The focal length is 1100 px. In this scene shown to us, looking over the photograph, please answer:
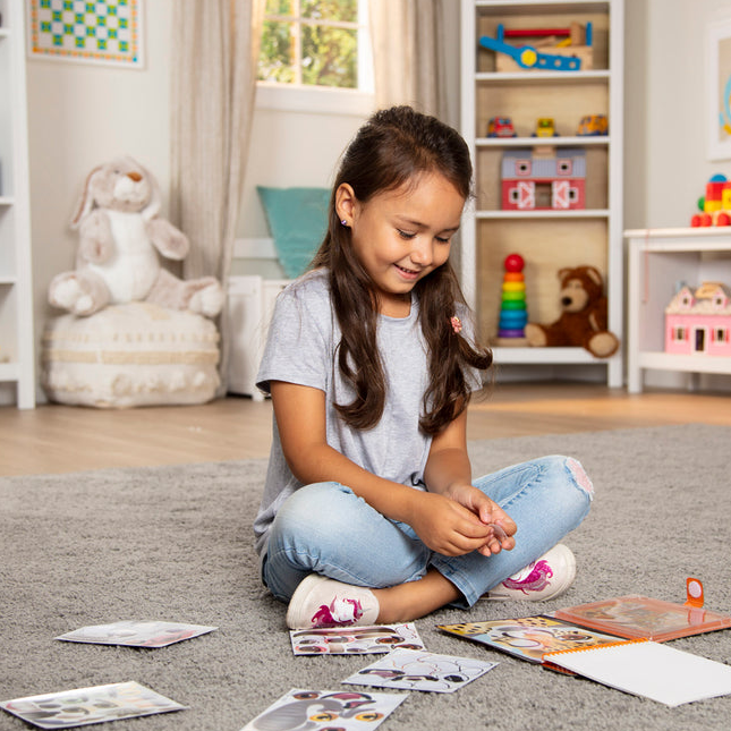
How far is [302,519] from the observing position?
1.14m

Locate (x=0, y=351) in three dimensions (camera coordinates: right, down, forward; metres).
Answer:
(-1.23, -0.05, 3.73)

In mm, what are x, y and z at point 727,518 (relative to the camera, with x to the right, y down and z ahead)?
(576, 244, 1748)

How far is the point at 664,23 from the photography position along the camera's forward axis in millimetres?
4560

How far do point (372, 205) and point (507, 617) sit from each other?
0.49m

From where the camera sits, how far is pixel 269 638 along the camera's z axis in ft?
3.74

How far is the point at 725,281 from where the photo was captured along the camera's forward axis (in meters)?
4.28

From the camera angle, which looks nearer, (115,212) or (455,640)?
(455,640)

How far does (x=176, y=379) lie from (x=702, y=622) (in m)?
2.72

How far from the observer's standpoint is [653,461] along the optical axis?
2348 millimetres

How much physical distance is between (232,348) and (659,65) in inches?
84.4

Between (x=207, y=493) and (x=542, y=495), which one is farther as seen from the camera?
(x=207, y=493)

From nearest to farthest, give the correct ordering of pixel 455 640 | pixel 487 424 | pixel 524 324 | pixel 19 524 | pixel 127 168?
pixel 455 640 < pixel 19 524 < pixel 487 424 < pixel 127 168 < pixel 524 324

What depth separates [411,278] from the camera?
1261mm

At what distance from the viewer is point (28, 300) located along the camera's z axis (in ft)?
11.9

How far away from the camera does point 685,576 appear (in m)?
1.39

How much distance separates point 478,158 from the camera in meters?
4.61

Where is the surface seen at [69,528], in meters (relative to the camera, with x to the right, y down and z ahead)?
(-0.45, 0.25, 1.70)

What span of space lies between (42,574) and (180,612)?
0.88ft

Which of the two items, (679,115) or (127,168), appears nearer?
(127,168)

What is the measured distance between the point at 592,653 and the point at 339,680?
0.80 ft

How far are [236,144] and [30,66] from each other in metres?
0.76

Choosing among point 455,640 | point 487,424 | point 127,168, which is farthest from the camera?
point 127,168
